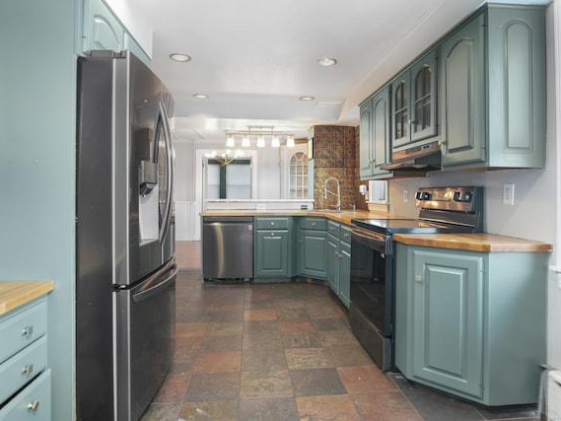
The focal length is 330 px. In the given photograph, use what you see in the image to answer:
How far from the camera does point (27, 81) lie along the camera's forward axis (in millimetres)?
1283

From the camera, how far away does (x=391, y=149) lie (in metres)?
2.78

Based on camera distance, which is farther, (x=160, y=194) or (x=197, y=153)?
(x=197, y=153)

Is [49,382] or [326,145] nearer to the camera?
[49,382]

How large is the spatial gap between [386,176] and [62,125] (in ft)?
8.29

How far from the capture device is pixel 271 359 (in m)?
2.21

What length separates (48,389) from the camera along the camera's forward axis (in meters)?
1.24

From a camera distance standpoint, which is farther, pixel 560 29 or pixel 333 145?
pixel 333 145

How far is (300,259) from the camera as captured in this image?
4.10m

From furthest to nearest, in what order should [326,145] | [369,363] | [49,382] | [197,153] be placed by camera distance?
[197,153] → [326,145] → [369,363] → [49,382]

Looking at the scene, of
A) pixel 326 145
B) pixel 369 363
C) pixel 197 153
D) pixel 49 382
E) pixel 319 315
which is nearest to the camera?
pixel 49 382

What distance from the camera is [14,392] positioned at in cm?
107

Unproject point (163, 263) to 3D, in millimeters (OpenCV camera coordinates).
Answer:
(-628, 285, 1728)

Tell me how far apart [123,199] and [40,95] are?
0.52 meters

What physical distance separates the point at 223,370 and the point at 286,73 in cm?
260

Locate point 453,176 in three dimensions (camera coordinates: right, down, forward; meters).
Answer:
(1.28, -0.25, 2.46)

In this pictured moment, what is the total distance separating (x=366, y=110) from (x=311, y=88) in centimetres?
70

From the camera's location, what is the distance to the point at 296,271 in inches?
162

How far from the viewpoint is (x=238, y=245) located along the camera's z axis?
13.2 feet

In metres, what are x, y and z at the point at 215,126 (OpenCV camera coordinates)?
(-0.95, -1.22, 4.75)

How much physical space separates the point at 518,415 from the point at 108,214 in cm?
221

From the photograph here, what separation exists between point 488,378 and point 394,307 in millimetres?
554

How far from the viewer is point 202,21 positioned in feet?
7.03
